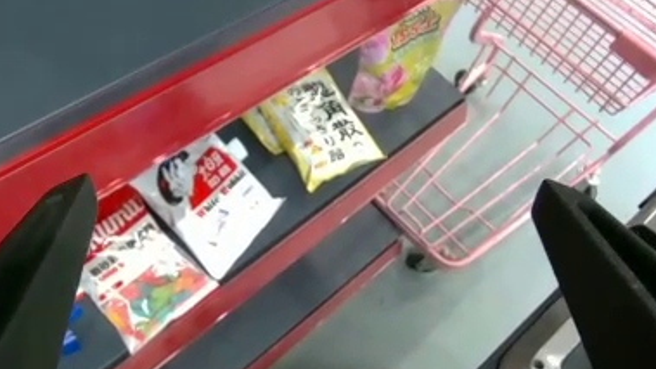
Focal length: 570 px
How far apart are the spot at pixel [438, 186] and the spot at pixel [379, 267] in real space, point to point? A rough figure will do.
32 cm.

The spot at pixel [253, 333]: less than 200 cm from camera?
Yes.

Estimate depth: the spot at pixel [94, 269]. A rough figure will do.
60 cm.

